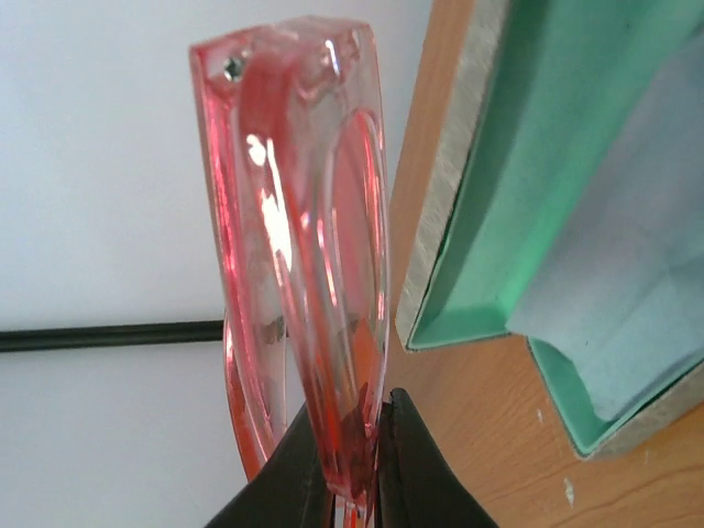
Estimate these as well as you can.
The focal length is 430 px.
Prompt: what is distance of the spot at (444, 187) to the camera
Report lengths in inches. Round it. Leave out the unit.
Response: 6

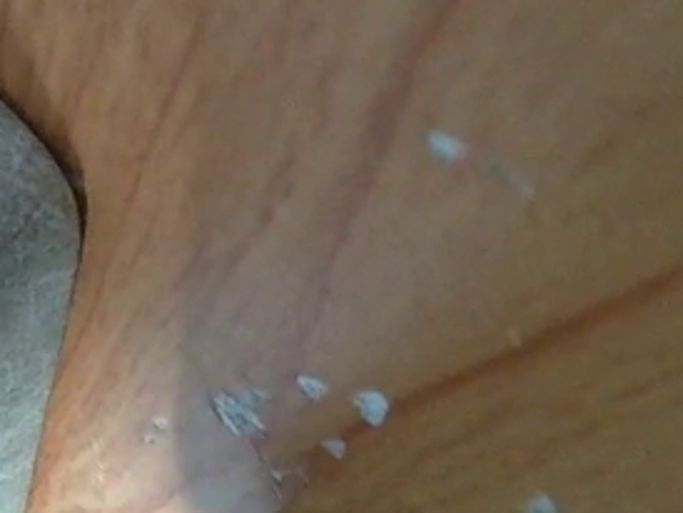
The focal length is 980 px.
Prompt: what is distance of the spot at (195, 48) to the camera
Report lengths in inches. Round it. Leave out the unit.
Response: 2

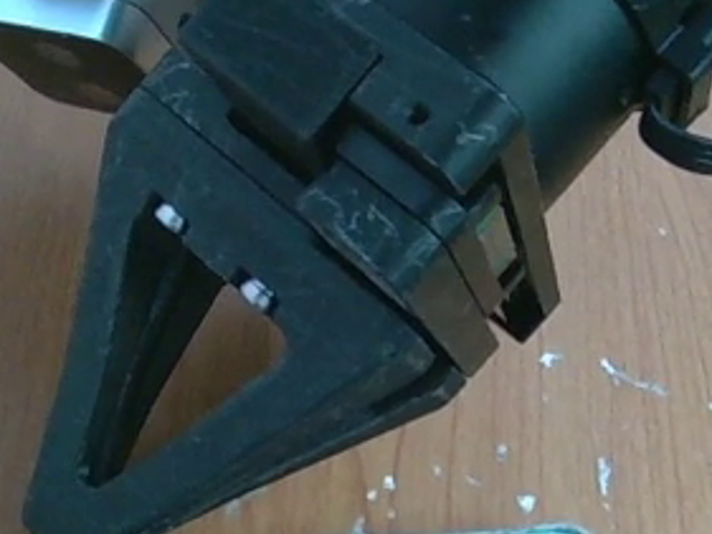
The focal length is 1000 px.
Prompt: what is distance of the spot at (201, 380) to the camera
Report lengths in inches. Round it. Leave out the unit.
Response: 9

